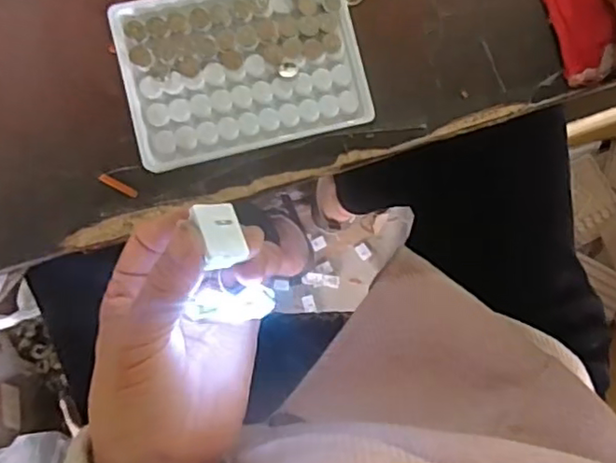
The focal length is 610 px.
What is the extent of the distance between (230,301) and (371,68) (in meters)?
0.17

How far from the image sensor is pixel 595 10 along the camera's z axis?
0.35 m

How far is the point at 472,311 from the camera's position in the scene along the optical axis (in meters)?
0.43

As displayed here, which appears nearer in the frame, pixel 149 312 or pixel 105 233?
pixel 149 312

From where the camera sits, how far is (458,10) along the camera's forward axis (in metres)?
0.36

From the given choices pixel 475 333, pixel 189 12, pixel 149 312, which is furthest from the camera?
pixel 475 333

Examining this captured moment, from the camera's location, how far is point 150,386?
0.28 m

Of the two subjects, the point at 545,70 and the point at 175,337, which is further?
the point at 545,70

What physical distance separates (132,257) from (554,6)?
28.3cm

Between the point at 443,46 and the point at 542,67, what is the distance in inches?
2.50

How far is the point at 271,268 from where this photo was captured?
2.762 feet

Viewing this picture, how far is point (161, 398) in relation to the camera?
0.28 meters

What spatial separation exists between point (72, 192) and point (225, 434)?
0.16 m

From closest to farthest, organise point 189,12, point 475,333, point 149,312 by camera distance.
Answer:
point 149,312
point 189,12
point 475,333

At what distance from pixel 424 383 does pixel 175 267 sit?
219mm

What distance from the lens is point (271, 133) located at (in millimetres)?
351

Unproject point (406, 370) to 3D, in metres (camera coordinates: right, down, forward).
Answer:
(0.068, 0.094, 0.417)

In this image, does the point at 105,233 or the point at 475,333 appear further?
the point at 475,333

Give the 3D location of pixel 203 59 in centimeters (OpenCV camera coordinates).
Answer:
(-5.8, -9.7, 35.0)

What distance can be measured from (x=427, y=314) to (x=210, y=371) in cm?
18.3

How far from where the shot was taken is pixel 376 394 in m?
0.41

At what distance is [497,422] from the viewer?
403 mm

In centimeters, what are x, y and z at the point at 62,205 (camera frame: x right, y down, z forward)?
(-13.3, -1.5, 35.7)
